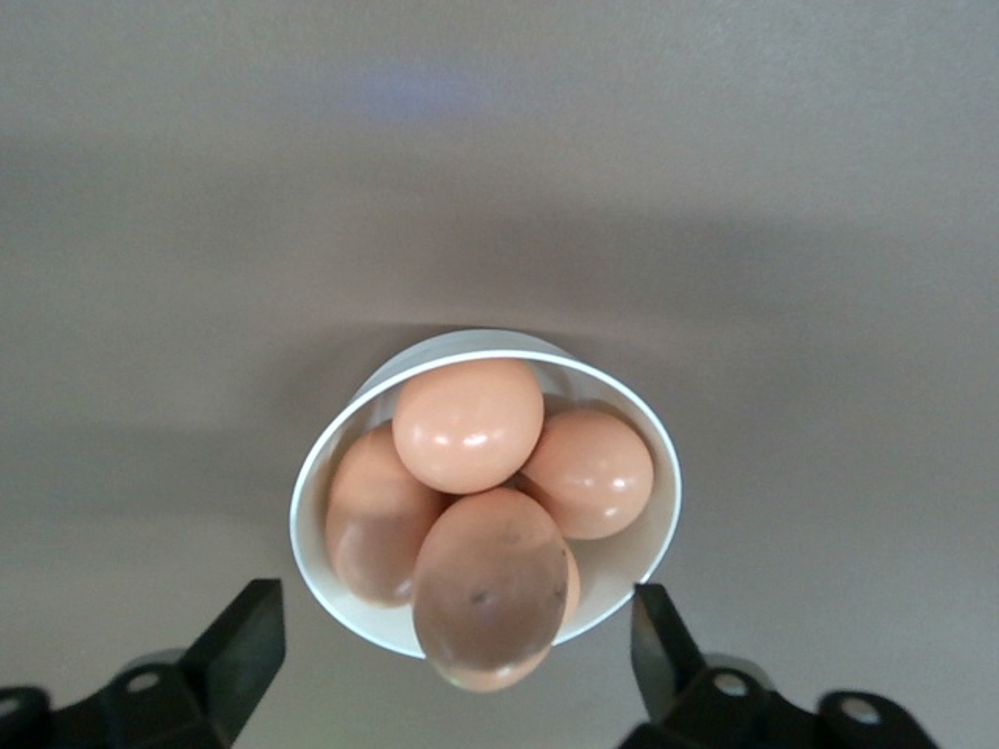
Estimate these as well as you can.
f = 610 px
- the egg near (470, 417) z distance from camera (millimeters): 159
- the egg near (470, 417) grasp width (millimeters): 42
